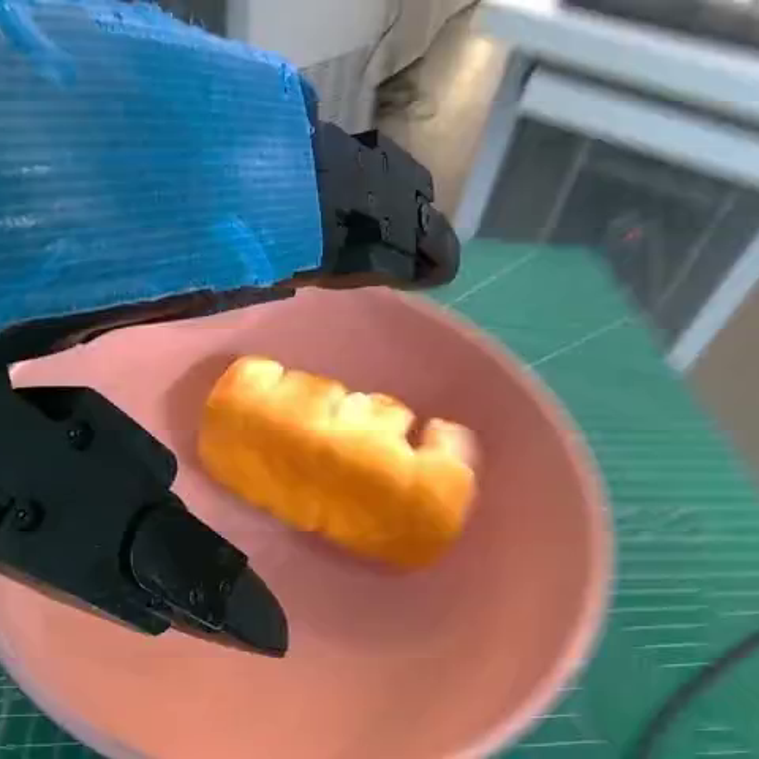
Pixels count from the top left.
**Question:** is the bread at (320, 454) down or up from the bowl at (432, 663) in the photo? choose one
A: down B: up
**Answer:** B

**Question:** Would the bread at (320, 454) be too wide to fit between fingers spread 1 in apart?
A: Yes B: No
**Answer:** A

